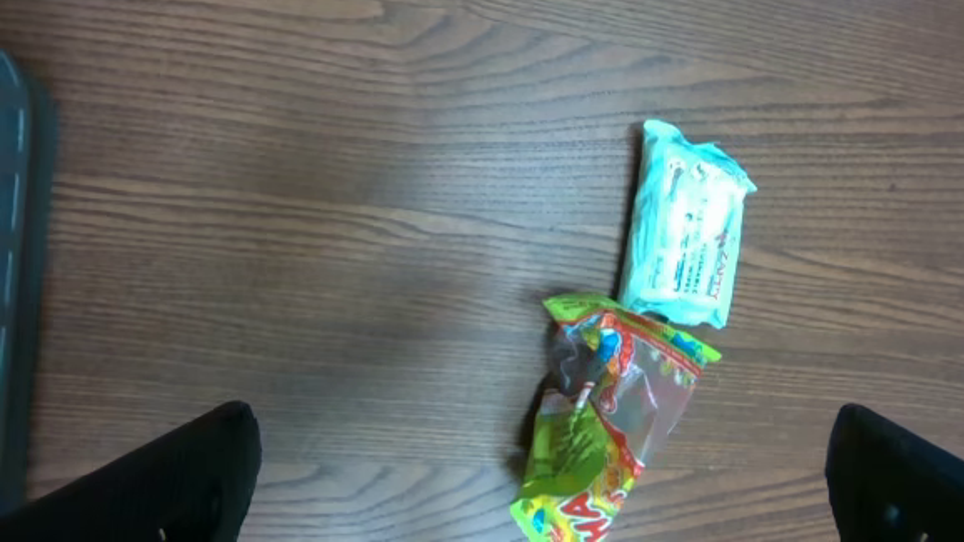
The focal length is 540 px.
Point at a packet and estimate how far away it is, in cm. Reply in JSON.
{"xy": [684, 247], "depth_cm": 33.8}
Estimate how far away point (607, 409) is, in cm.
30.6
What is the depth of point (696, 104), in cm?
36.7
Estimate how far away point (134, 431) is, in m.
0.31
